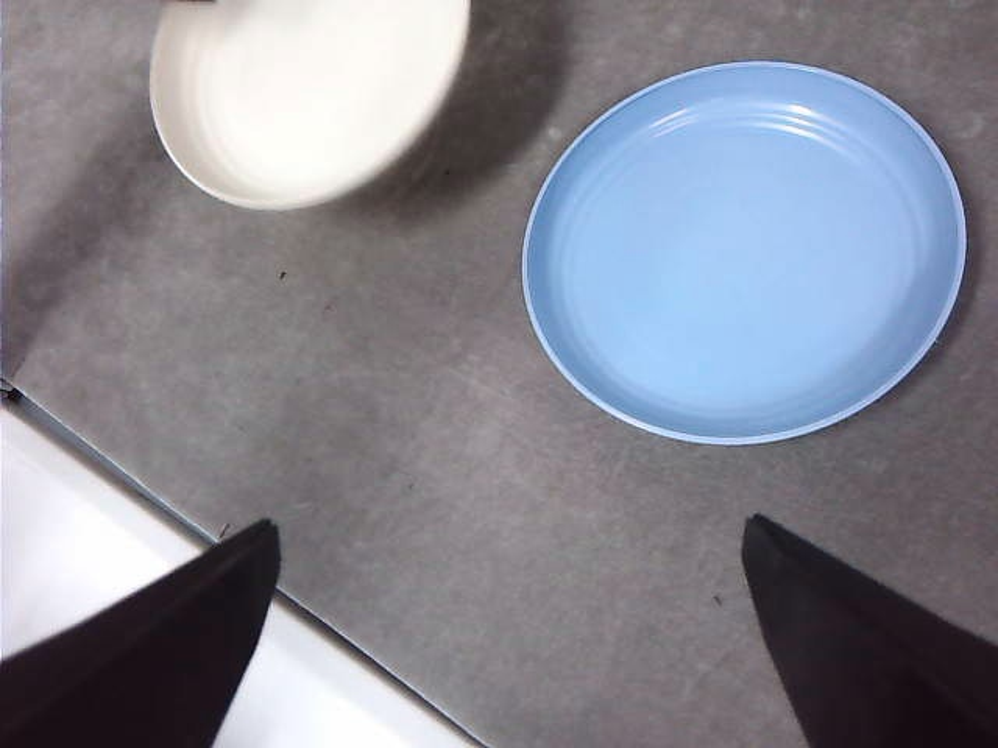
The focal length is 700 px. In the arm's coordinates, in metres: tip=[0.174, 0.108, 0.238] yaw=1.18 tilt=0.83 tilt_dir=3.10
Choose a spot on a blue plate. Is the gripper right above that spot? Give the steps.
Blue plate: at (746, 245)
Spot straight below the gripper: (679, 619)
Offset right in the picture ≈ 0.048 m
Offset up in the picture ≈ 0.177 m
Picture right, in the arm's axes = (cos(yaw), sin(yaw)) = (cos(1.18), sin(1.18)) = (0.381, 0.925)
Picture up, in the arm's axes = (-sin(yaw), cos(yaw)) = (-0.925, 0.381)
Move = offset right × picture right + offset up × picture up = 0.048 × (0.381, 0.925) + 0.177 × (-0.925, 0.381) = (-0.145, 0.112) m
Goal = tip + move = (0.174, 0.108) + (-0.145, 0.112) = (0.029, 0.220) m
Length of the move = √((-0.145)² + 0.112²) = 0.183 m
Lined up (within 0.02 m)? 0.183 ≥ 0.02, so no
